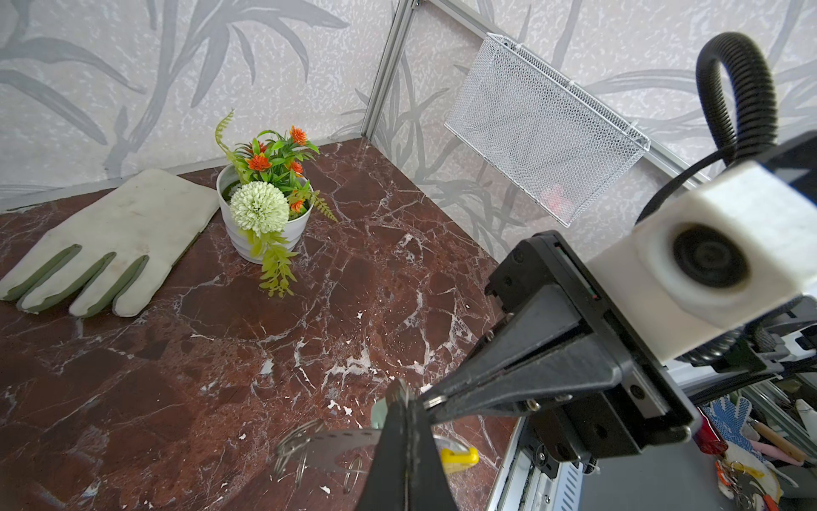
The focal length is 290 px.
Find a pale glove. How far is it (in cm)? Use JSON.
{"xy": [115, 249], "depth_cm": 38.6}
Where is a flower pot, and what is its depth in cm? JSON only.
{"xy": [296, 228], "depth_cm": 43.1}
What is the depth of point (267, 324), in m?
0.426
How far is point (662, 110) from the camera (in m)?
0.527
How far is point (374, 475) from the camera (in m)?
0.065
